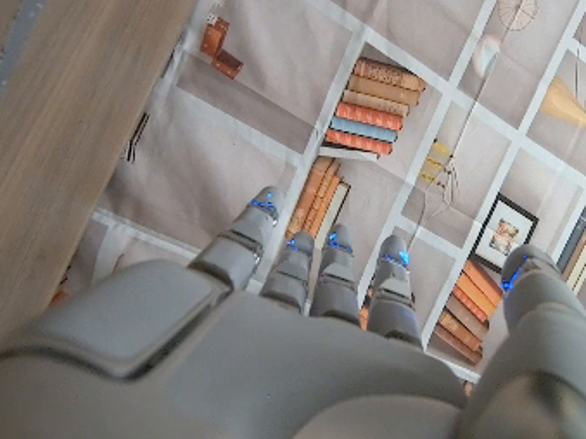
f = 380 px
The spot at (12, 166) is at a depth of 34.8 centimetres.
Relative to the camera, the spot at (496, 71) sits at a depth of 55.3 centimetres.
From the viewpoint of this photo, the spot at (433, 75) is 55.3 centimetres away.
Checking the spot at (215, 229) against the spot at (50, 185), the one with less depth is the spot at (50, 185).
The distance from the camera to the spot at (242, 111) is 55.4 centimetres.
